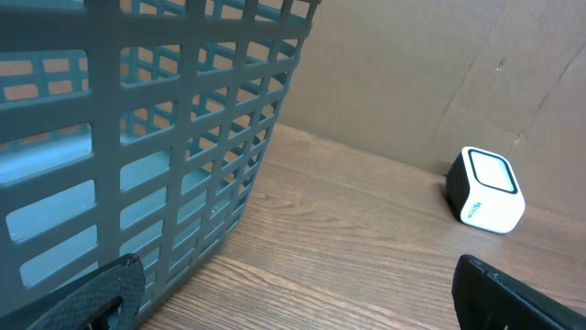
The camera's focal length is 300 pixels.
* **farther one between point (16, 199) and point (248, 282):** point (248, 282)
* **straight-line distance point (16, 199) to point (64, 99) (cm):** 3
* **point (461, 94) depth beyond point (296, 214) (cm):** 15
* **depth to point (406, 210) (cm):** 47
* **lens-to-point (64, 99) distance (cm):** 8
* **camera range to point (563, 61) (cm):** 49
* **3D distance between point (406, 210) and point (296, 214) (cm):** 19
